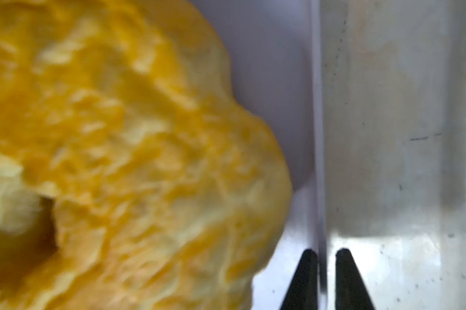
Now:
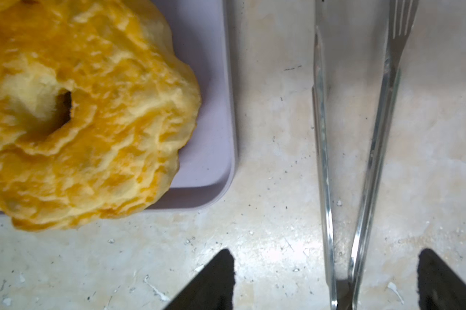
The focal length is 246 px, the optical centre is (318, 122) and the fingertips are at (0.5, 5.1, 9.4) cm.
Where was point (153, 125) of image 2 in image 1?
[214, 255]
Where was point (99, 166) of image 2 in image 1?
out of view
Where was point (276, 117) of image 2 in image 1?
[390, 213]
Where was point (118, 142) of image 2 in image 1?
[151, 293]
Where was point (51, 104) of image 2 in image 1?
[31, 203]
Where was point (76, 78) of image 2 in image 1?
[58, 179]
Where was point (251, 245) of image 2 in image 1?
out of view
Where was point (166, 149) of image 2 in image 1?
[238, 286]
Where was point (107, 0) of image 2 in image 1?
[109, 11]
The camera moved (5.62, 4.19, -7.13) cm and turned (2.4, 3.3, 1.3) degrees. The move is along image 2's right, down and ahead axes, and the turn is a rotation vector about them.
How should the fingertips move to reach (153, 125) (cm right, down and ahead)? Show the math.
Match in image 1: (214, 255)
Lens distortion: small
Corrected for the turn = (214, 255) rotated by (-2.4, -3.3, -1.3) degrees = (197, 275)
Disparity in y = 275 − 125 = 150 px
Pixels from centre = 275 − 122 = 153 px
Depth = (focal length × move down − pixels from centre × move ahead) / disparity = (246 × 4.19 − 153 × (-7.13)) / 150 = (1030.74 − (-1090.89)) / 150 = 2121.63 / 150 = 14.1 cm
Right of the camera = (x − centre x) × depth / focal length = (153 − 318) × 14.1 / 246 = -9.5 cm
Down from the camera = (y − centre y) × depth / focal length = (125 − 122) × 14.1 / 246 = 0.2 cm
Offset = (right, down, depth) − fingertips = (-9.5, 0.2, 14.1) − (0.5, 5.1, 9.4) = (-10.0, -4.9, 4.7) cm
Would the fingertips close on that exact spot? no
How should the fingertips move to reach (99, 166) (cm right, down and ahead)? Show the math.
Match in image 1: out of view, so can't triangulate
Depth by eye ≈ 13.7 cm
Right of the camera ≈ -12.3 cm
Down from the camera ≈ 2.3 cm
Offset = (right, down, depth) − fingertips = (-12.3, 2.3, 13.7) − (0.5, 5.1, 9.4) = (-12.8, -2.8, 4.3) cm
Would the fingertips close on that exact spot? no
